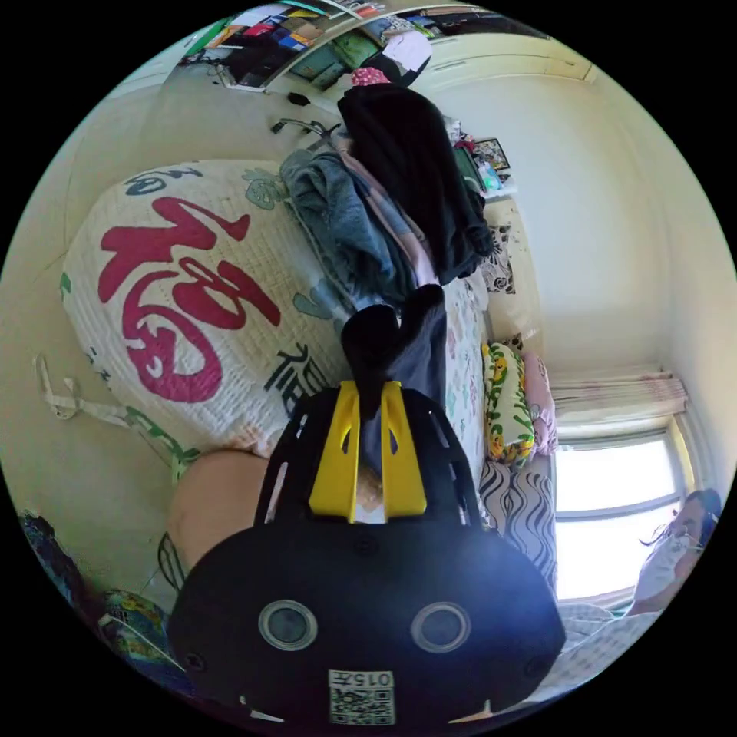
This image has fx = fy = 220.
- is the surface at <355, 190> behind the surface at <516, 368> depth-wise
A. Yes
B. No
- B
- I'd like the distance from the camera to the surface at <273, 370>.
A. 400mm
B. 95mm
C. 195mm
D. 819mm
- C
- Distance from camera to the surface at <254, 426>: does it exceed 300mm?
A. Yes
B. No
- B
- depth from camera for the surface at <309, 191>
A. 556mm
B. 315mm
C. 179mm
D. 101mm
- C
- Camera distance of the surface at <449, 199>?
A. 150mm
B. 326mm
- A
